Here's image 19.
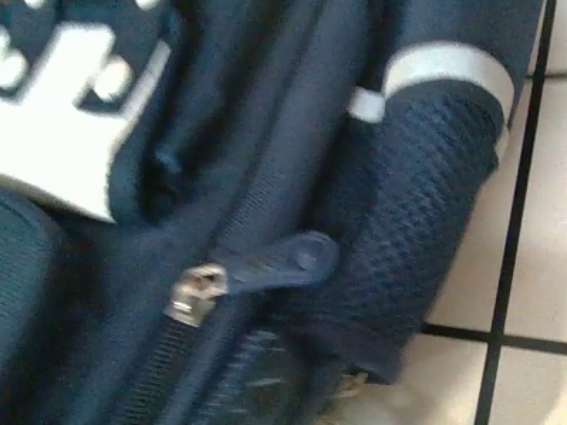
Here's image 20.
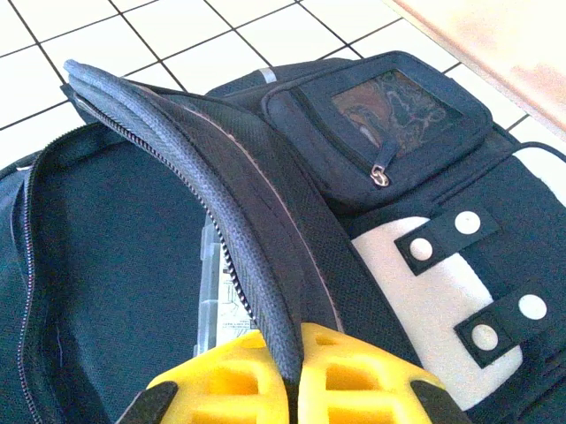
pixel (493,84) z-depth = 41 cm.
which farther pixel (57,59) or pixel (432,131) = Pixel (57,59).
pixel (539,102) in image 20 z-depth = 40 cm.
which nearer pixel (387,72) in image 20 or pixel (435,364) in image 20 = Pixel (435,364) in image 20.
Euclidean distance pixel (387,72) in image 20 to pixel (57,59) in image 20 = 36 cm.
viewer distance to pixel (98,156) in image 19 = 17 cm.
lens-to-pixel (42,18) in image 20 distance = 41 cm.
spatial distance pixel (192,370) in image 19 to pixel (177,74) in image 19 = 9 cm.
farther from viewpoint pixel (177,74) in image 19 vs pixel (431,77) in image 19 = Pixel (177,74) in image 19.
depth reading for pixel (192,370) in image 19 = 14 cm.
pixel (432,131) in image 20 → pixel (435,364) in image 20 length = 19 cm.
